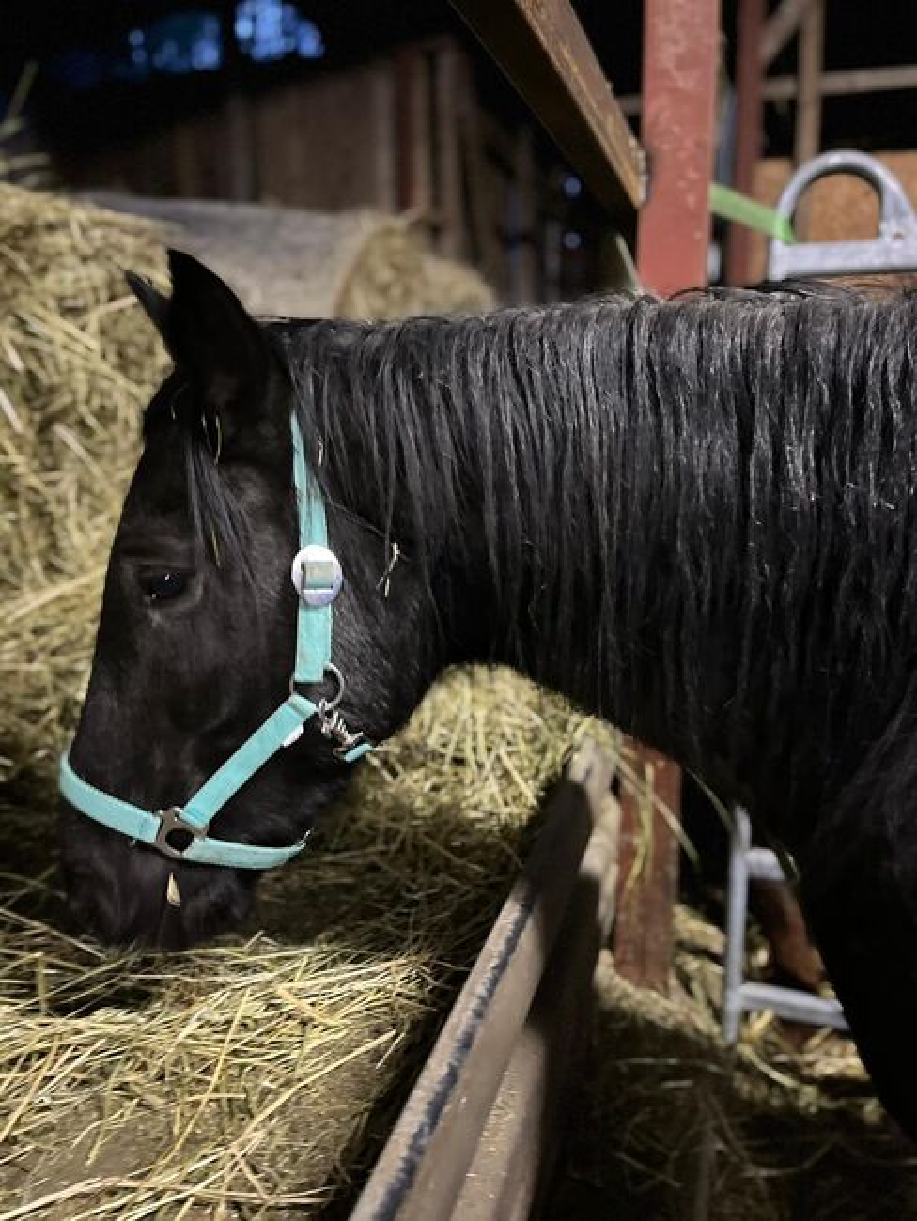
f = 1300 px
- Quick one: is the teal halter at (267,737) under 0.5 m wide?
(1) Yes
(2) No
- 1
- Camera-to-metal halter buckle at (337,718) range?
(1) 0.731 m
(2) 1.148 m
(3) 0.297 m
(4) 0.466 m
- 2
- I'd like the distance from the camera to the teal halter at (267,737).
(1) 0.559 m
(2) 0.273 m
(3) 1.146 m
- 3
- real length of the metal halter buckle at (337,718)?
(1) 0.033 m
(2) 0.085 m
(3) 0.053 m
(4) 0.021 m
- 2
